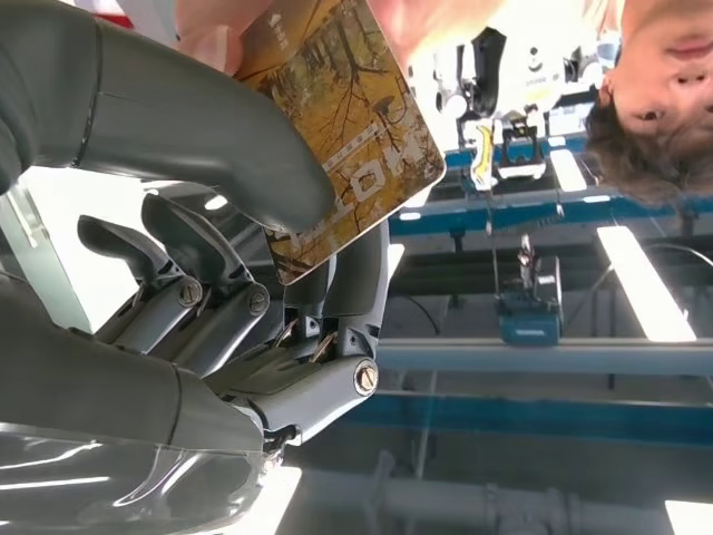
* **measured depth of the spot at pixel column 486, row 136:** 6.9 ft
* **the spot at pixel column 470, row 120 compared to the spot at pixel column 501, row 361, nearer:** the spot at pixel column 470, row 120
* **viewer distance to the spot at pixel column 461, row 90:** 6.6 ft
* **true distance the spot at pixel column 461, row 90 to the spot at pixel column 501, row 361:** 4.5 ft
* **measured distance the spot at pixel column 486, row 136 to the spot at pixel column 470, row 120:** 0.3 ft
